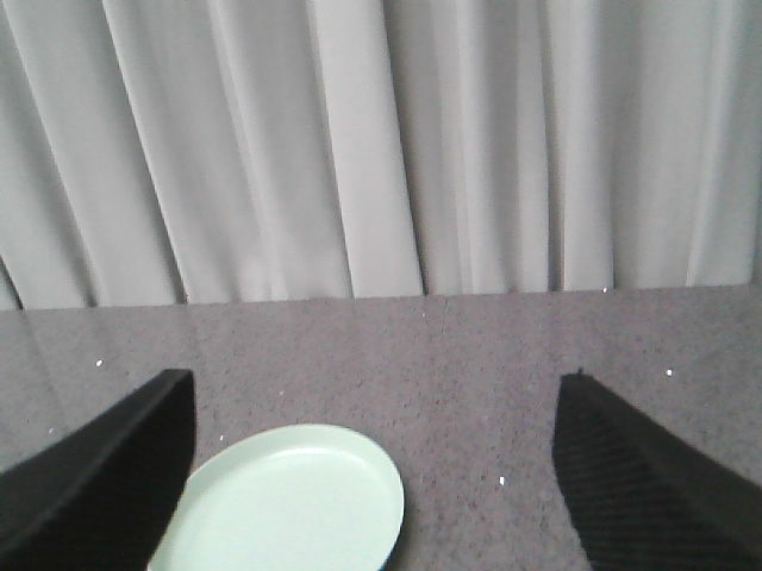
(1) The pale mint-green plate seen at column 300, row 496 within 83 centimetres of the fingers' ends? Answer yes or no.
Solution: Yes.
